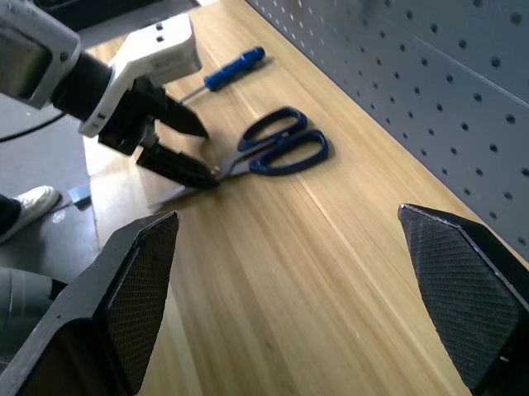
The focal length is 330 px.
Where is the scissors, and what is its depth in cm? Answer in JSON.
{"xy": [254, 156], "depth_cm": 32.7}
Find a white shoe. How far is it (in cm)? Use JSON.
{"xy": [37, 201], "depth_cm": 114.9}
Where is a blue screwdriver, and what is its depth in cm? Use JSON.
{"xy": [219, 78], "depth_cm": 40.3}
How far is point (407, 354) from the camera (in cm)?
20.6
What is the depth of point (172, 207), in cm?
30.8
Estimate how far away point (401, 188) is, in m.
0.275
